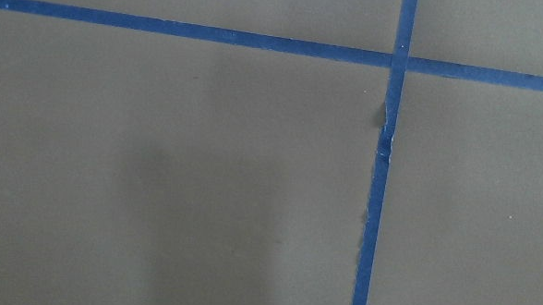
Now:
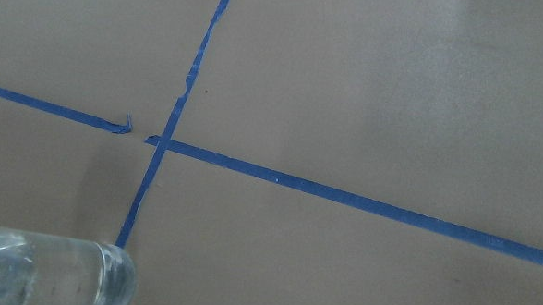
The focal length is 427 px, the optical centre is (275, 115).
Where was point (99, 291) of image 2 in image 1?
out of view
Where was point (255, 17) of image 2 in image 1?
out of view
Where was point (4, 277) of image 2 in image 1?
out of view
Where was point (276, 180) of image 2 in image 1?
[6, 6]
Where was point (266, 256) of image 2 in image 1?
[9, 88]
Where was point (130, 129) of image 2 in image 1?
out of view
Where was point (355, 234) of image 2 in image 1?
[96, 50]
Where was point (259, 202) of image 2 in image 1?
out of view
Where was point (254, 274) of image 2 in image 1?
[0, 108]
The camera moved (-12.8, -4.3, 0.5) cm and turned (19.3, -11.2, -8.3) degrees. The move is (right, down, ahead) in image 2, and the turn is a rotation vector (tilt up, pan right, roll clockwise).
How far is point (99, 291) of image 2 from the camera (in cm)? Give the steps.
In image 1: out of view, so can't triangulate
Depth by eye ≈ 30.7 cm
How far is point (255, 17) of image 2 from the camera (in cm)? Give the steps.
In image 1: out of view, so can't triangulate
Depth by eye ≈ 41.5 cm
